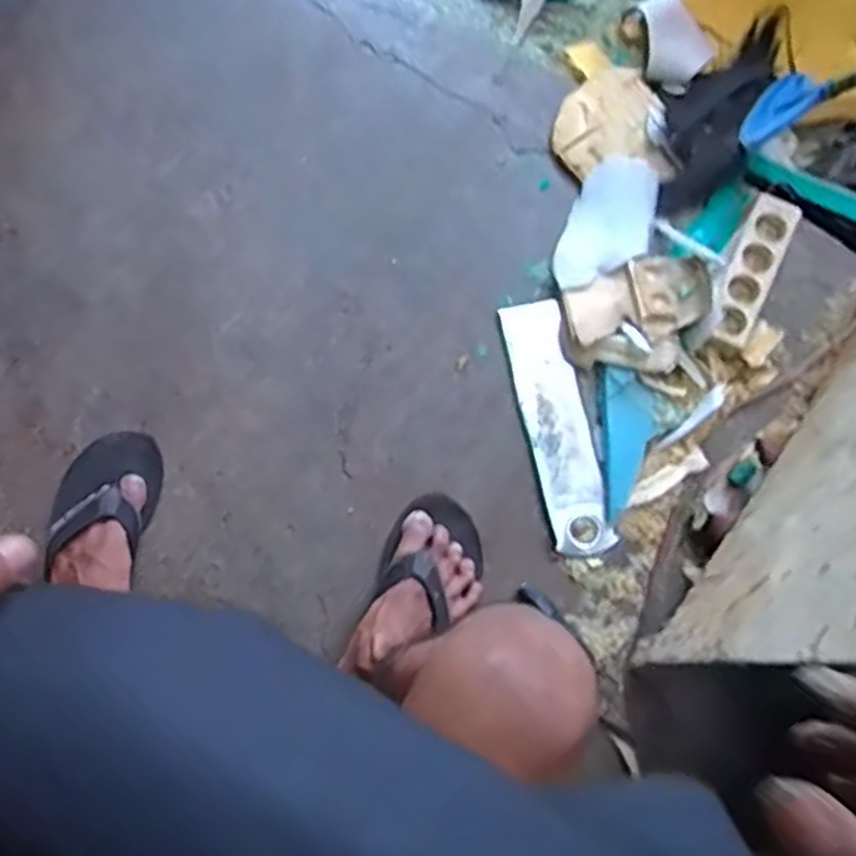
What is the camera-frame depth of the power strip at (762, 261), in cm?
92.0
